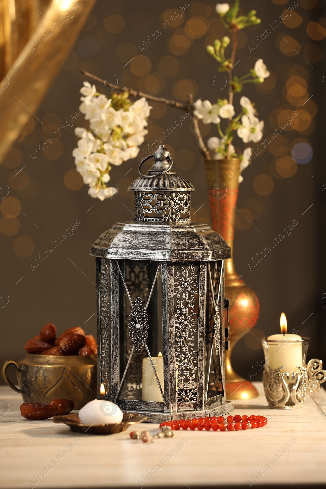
What is the distance between the camera and the brass bowl at <101, 428>? I need it in cm. Roughly is fine.
82 centimeters or so.
Not the pixel distance, the real one: how far is the brass vase at <234, 283> from the brass bowl at <101, 428>? I need it in cm. Roughly is fine.
Around 27 centimeters.
depth from camera for the brass vase at <234, 283>
I need it in cm. Roughly is fine.
It's about 100 centimeters away.
How far off is the dried date at <37, 411> from point <165, 210>? I need it in cm. Roughly is fine.
It's about 25 centimeters.
Is it point <165, 37> or point <165, 210> that's farther from the camera?
Point <165, 37>.
Camera distance of the dried date at <37, 411>? I need it in cm. Roughly is fine.
The depth is 88 centimeters.
What is the depth value of point <192, 405>? I need it in cm. Roughly is fine.
Close to 87 centimeters.
